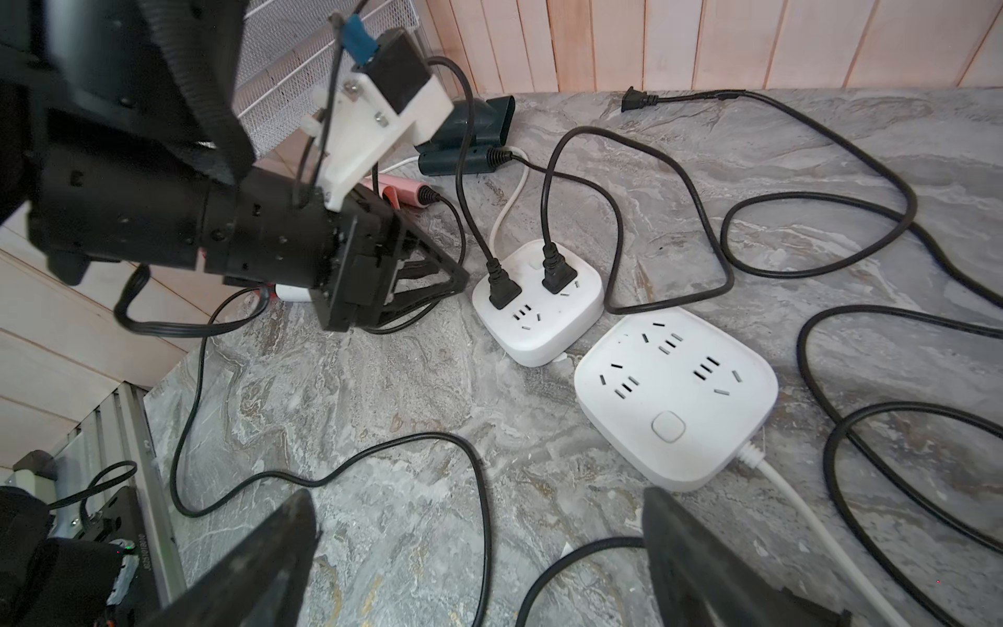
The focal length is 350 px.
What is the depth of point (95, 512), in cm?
37.2
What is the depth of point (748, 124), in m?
0.367
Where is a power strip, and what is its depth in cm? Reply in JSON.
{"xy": [538, 325], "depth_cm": 28.6}
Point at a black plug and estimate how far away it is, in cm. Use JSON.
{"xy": [559, 273], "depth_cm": 28.9}
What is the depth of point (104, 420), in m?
0.491
